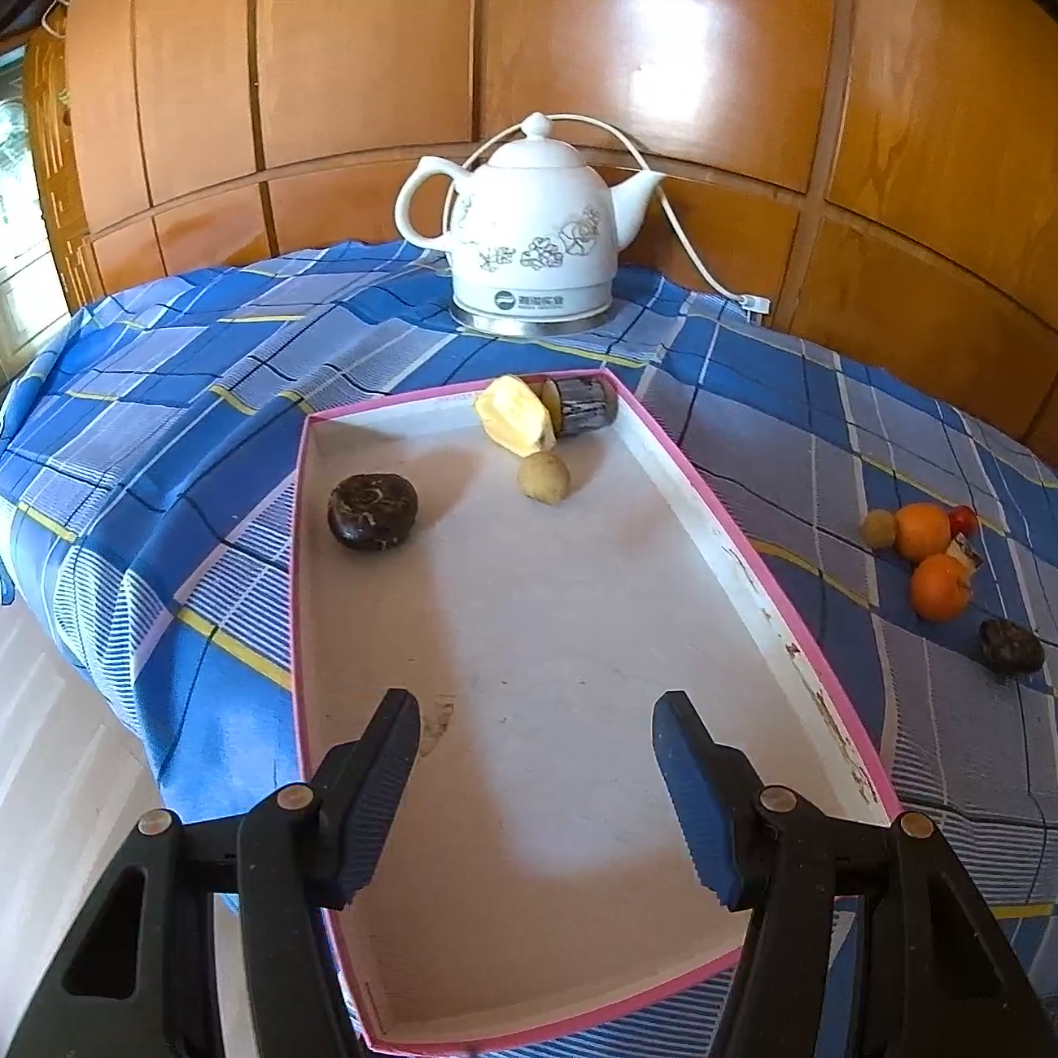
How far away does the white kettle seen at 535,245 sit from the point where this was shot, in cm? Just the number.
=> 33.2
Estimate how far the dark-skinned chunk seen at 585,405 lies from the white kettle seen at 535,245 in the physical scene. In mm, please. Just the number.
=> 173
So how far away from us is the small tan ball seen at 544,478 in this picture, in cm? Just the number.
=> 24.4
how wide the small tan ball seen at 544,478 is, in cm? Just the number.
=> 2.5
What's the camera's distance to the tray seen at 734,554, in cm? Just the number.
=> 21.1
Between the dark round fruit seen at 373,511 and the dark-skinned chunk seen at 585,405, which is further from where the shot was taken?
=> dark-skinned chunk
